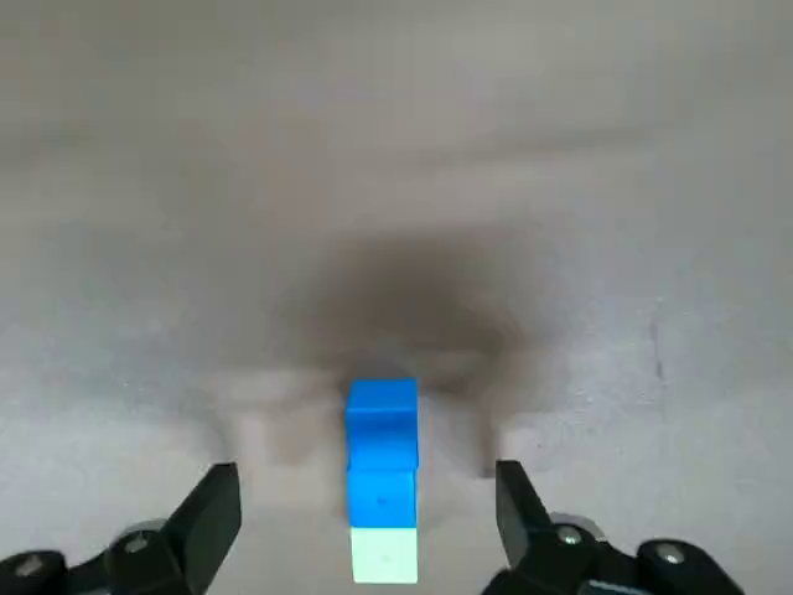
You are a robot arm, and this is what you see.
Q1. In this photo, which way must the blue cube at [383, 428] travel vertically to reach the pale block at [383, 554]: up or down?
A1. Down

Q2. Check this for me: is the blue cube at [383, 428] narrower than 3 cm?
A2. Yes

